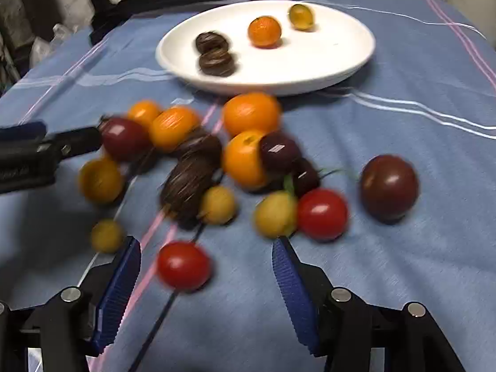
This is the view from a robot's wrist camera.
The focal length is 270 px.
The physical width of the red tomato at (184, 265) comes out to 3.2 centimeters.
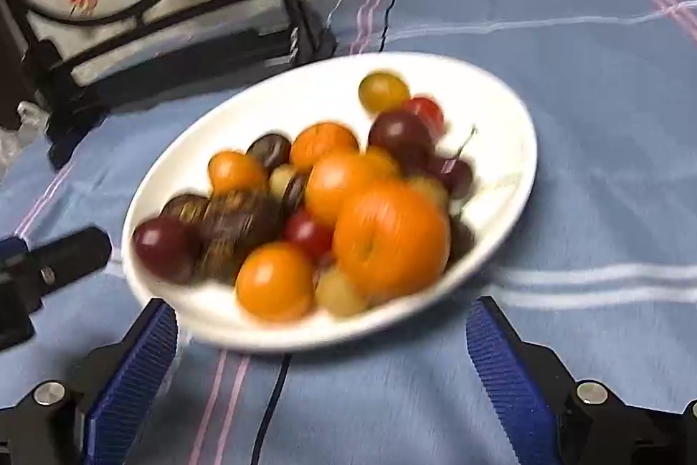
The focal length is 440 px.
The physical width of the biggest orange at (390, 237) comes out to 4.6 centimeters.
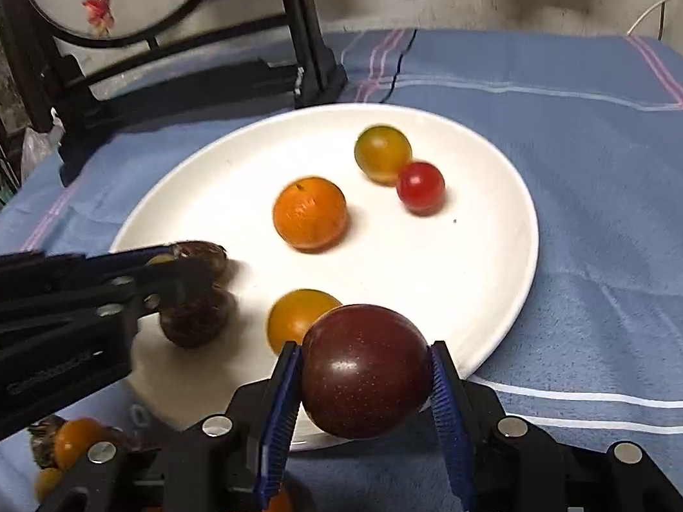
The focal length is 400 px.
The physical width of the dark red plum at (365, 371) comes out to 3.5 centimeters.
